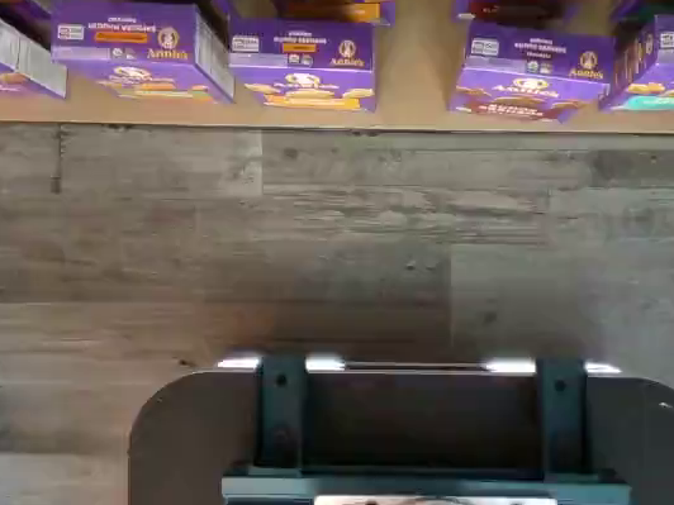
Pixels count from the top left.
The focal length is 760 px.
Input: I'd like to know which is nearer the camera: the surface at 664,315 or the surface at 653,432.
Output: Weighing the surface at 664,315 against the surface at 653,432 for camera distance, the nearer is the surface at 653,432.
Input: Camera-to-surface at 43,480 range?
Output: The surface at 43,480 appears at a camera distance of 1011 mm.
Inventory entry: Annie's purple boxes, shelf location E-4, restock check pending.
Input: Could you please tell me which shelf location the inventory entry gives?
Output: Shelf location E-4.
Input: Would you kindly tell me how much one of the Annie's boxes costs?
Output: I can't tell the price from this photo.
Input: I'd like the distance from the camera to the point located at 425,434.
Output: The distance between the camera and the point located at 425,434 comes out to 650 mm.
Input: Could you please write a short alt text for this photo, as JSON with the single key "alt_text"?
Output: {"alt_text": "Top-down view of purple Annie's boxes on a shelf above a wood-look floor, with dark equipment at the bottom."}
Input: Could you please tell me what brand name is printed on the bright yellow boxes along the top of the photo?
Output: The boxes along the top are mainly purple rather than bright yellow, and the brand name on them is Annie's.
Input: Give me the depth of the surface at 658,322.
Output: The z-distance from the camera to the surface at 658,322 is 956 mm.
